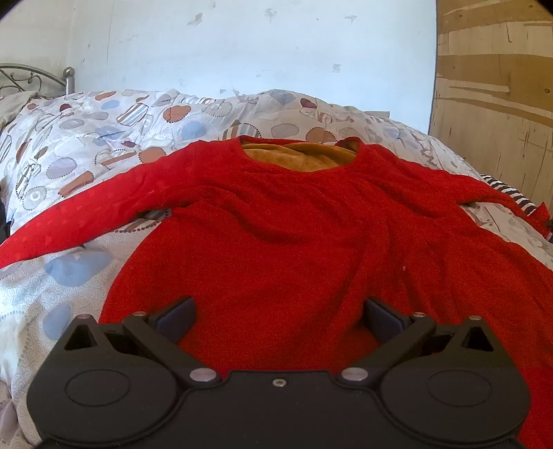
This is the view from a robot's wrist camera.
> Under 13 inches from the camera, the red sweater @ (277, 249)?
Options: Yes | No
Yes
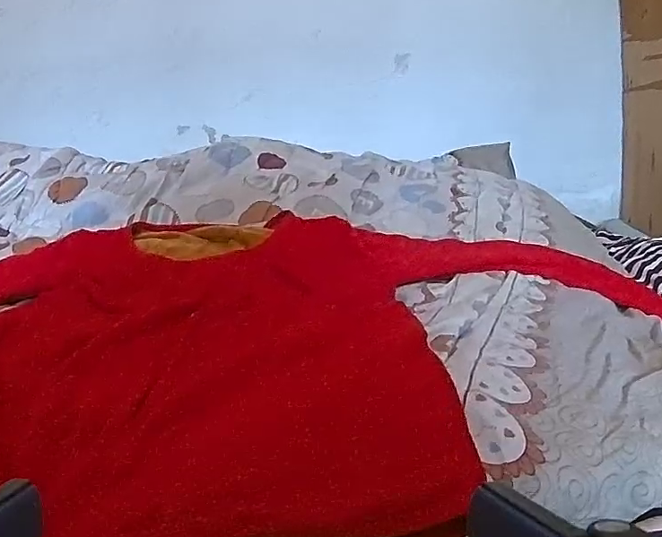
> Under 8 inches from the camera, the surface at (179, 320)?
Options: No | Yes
No
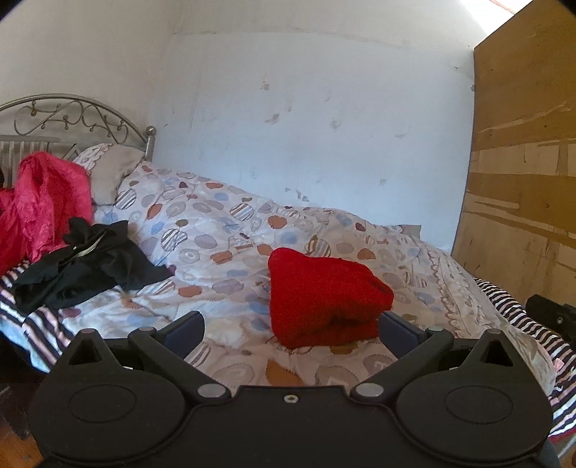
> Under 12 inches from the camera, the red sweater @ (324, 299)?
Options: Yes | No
No
